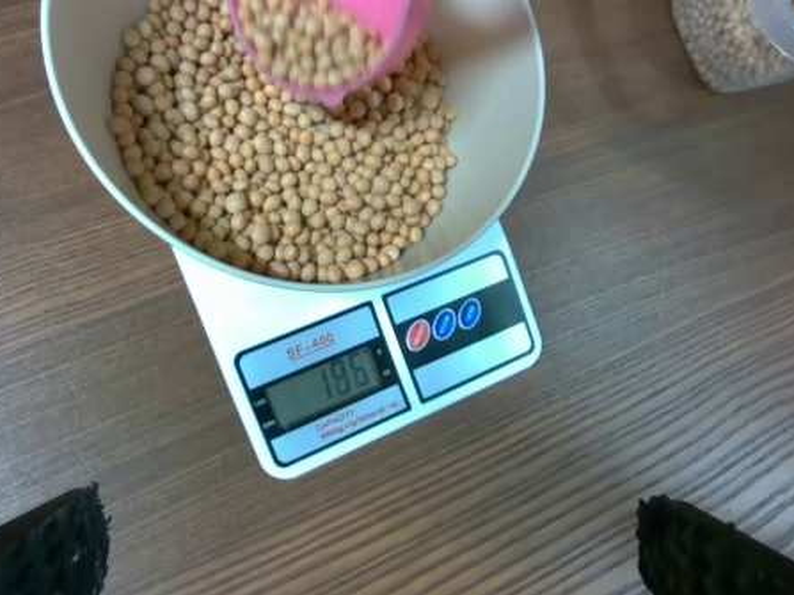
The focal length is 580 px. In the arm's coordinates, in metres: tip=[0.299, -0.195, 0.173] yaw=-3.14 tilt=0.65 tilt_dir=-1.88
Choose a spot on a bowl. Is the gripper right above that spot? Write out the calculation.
Bowl: at (530, 123)
Where the gripper would land: (299, 451)
Error right in the image ≈ 0.074 m
Error up in the image ≈ 0.126 m
Image right, in the arm's axes = (cos(yaw), sin(yaw)) = (cos(-3.14), sin(-3.14)) = (-1.000, -0.002)
Image up, in the arm's axes = (-sin(yaw), cos(yaw)) = (0.002, -1.000)
Move = error right × image right + error up × image up = 0.074 × (-1.000, -0.002) + 0.126 × (0.002, -1.000) = (-0.074, -0.126) m
New position = tip + move = (0.299, -0.195) + (-0.074, -0.126) = (0.225, -0.321) m
Length of the move = √((-0.074)² + (-0.126)²) = 0.146 m
Lined up (within 0.02 m)? 0.146 ≥ 0.02, so no
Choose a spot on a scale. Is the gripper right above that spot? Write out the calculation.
Scale: at (484, 363)
Where the gripper would land: (299, 451)
Error right in the image ≈ 0.089 m
Error up in the image ≈ 0.043 m
Image right, in the arm's axes = (cos(yaw), sin(yaw)) = (cos(-3.14), sin(-3.14)) = (-1.000, -0.002)
Image up, in the arm's axes = (-sin(yaw), cos(yaw)) = (0.002, -1.000)
Move = error right × image right + error up × image up = 0.089 × (-1.000, -0.002) + 0.043 × (0.002, -1.000) = (-0.089, -0.043) m
New position = tip + move = (0.299, -0.195) + (-0.089, -0.043) = (0.210, -0.238) m
Length of the move = √((-0.089)² + (-0.043)²) = 0.099 m
Lined up (within 0.02 m)? 0.099 ≥ 0.02, so no
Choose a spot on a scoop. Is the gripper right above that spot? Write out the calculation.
Scoop: at (333, 43)
Where the gripper would land: (299, 451)
Error right in the image ≈ -0.001 m
Error up in the image ≈ 0.148 m
Image right, in the arm's axes = (cos(yaw), sin(yaw)) = (cos(-3.14), sin(-3.14)) = (-1.000, -0.002)
Image up, in the arm's axes = (-sin(yaw), cos(yaw)) = (0.002, -1.000)
Move = error right × image right + error up × image up = -0.001 × (-1.000, -0.002) + 0.148 × (0.002, -1.000) = (0.001, -0.148) m
New position = tip + move = (0.299, -0.195) + (0.001, -0.148) = (0.300, -0.343) m
Length of the move = √(0.001² + (-0.148)²) = 0.148 m
Lined up (within 0.02 m)? 0.148 ≥ 0.02, so no
